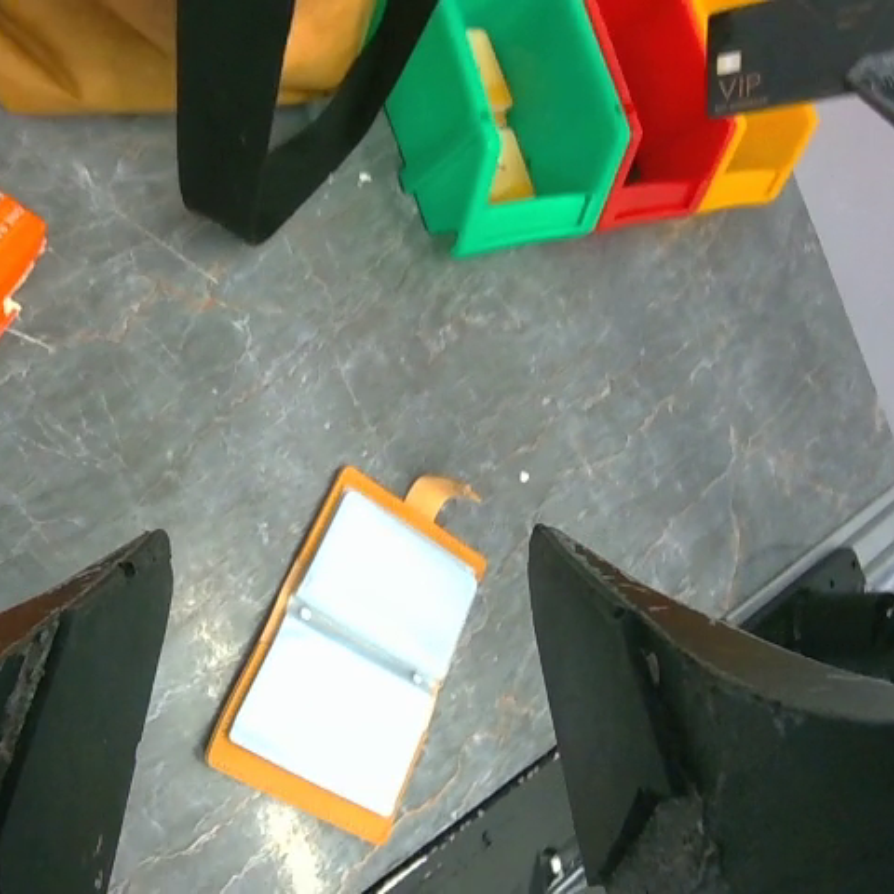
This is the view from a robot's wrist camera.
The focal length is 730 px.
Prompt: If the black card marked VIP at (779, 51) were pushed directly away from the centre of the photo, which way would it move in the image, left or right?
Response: right

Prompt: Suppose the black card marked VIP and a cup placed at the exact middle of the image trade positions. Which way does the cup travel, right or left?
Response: right

